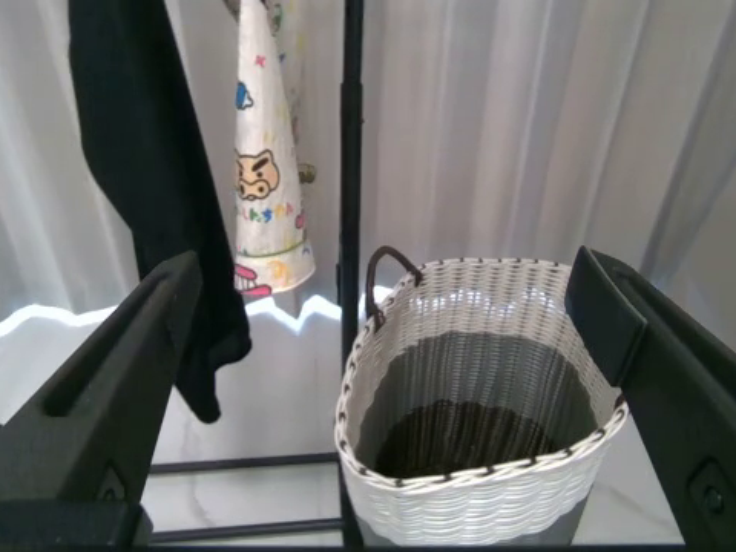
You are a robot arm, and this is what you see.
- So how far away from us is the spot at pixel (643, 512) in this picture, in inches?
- 39.5 in
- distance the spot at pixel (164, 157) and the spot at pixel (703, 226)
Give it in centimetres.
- 130.4 cm
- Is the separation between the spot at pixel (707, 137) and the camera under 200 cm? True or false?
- true
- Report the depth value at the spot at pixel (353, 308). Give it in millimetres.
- 755 mm
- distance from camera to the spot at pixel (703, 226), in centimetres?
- 127.3 cm
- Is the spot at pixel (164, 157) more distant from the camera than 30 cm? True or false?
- true
